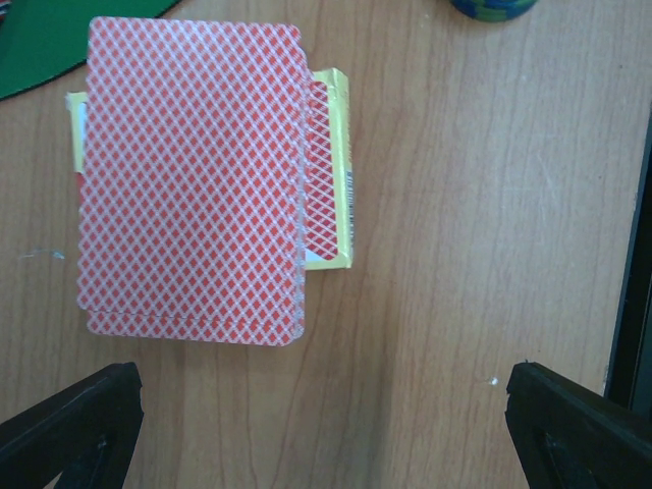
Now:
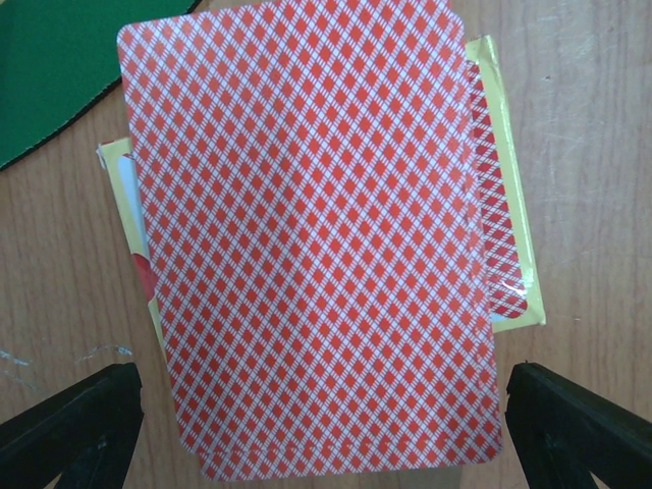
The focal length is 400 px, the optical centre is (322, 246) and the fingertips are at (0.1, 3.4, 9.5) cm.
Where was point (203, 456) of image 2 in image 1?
[90, 313]
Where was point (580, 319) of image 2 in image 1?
[395, 284]
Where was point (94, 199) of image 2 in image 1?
[60, 136]
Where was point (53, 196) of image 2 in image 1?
[30, 128]
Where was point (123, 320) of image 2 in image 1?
[63, 231]
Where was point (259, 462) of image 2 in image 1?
[129, 322]
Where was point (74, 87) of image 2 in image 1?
[63, 53]
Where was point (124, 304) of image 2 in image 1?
[66, 218]
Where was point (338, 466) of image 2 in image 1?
[182, 333]
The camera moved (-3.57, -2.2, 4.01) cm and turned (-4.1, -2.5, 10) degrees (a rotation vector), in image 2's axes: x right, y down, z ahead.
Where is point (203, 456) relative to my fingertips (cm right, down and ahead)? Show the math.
Same point in image 1: (90, 313)
Lens distortion: small
Corrected for the turn = (90, 313) rotated by (4.1, 2.5, -10) degrees = (127, 319)
Disparity in y = 319 - 456 = -137 px
Pixels from centre = 319 - 246 = 73 px
Depth = (focal length * move down - pixels from centre * move ahead) / disparity = (400 * (-2.2) - 73 * 4.01) / (-137) = (-880 - 292.73) / (-137) = -1172.73 / (-137) = 8.6 cm
Right of the camera = (x - centre x) * depth / focal length = (203 - 322) * 8.6 / 400 = -2.6 cm
Down from the camera = (y - centre y) * depth / focal length = (456 - 246) * 8.6 / 400 = 4.5 cm
From the fingertips = (right, down, depth) - fingertips = (-2.6, 4.5, 8.6) - (0.1, 3.4, 9.5) = (-2.7, 1.1, -0.9) cm
If I closed now, would that point be between the fingertips? maybe
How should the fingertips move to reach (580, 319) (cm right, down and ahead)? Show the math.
Same point in image 1: (395, 284)
Lens distortion: small
Corrected for the turn = (395, 284) rotated by (4.1, 2.5, -10) degrees = (416, 241)
Disparity in x = 416 - 580 = -164 px
Pixels from centre = 416 - 322 = 94 px
Depth = (focal length * move right - pixels from centre * move ahead) / disparity = (400 * (-3.57) - 94 * 4.01) / (-164) = (-1428 - 376.94) / (-164) = -1804.94 / (-164) = 11.0 cm
Right of the camera = (x - centre x) * depth / focal length = (580 - 322) * 11.0 / 400 = 7.1 cm
Down from the camera = (y - centre y) * depth / focal length = (319 - 246) * 11.0 / 400 = 2.0 cm
From the fingertips = (right, down, depth) - fingertips = (7.1, 2.0, 11.0) - (0.1, 3.4, 9.5) = (7.0, -1.4, 1.5) cm
If I closed now, would that point be between the fingertips? no
